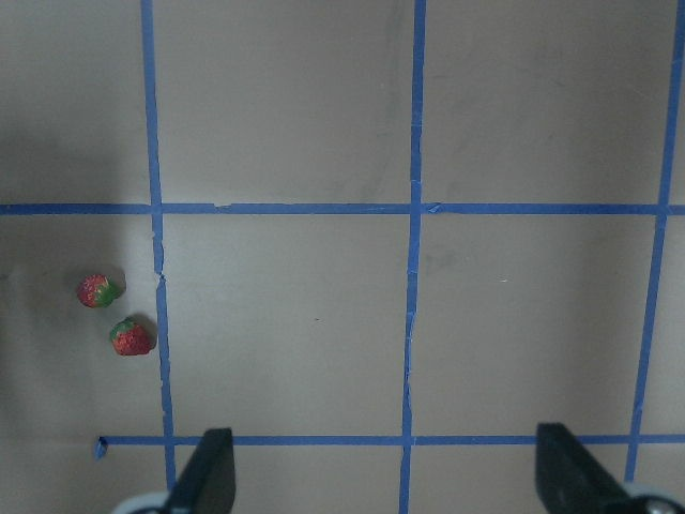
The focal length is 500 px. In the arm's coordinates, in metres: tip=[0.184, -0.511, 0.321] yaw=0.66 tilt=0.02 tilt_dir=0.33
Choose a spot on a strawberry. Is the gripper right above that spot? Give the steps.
Strawberry: at (96, 291)
Spot straight below the gripper: (354, 282)
Offset right in the picture ≈ -0.236 m
Offset up in the picture ≈ 0.002 m
Picture right, in the arm's axes = (cos(yaw), sin(yaw)) = (cos(0.66), sin(0.66)) = (0.790, 0.613)
Picture up, in the arm's axes = (-sin(yaw), cos(yaw)) = (-0.613, 0.790)
Move = offset right × picture right + offset up × picture up = -0.236 × (0.790, 0.613) + 0.002 × (-0.613, 0.790) = (-0.188, -0.143) m
Goal = tip + move = (0.184, -0.511) + (-0.188, -0.143) = (-0.004, -0.654) m
Length of the move = √((-0.188)² + (-0.143)²) = 0.236 m
Lined up (within 0.02 m)? 0.236 ≥ 0.02, so no
